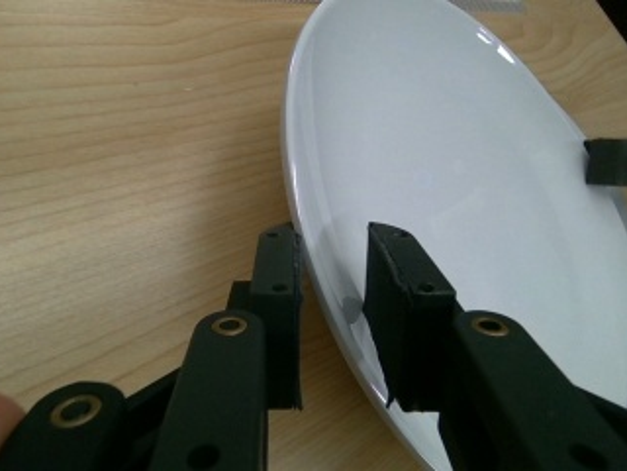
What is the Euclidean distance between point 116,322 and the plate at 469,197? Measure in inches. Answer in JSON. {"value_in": 6.0}
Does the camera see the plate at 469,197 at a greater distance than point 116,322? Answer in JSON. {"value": true}
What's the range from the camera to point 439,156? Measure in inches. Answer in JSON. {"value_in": 7.6}
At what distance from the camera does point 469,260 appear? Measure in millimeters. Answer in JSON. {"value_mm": 181}
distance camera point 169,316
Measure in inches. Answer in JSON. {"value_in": 5.0}
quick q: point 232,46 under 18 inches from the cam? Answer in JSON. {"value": true}
